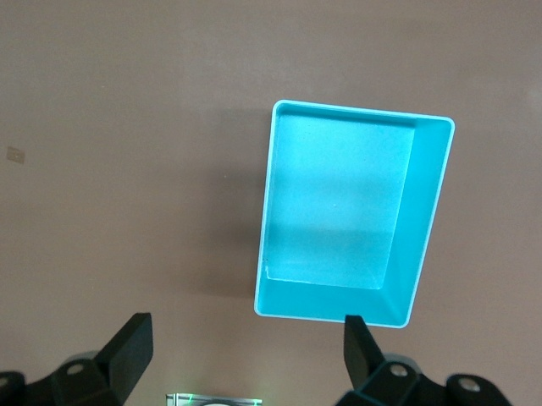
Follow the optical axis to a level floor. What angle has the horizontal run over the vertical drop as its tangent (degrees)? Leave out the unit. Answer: 15
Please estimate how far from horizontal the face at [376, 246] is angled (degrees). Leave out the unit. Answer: 1
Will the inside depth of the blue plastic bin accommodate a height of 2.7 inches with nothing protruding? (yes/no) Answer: Yes
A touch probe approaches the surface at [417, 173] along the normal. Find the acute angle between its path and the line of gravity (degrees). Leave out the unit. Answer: 87
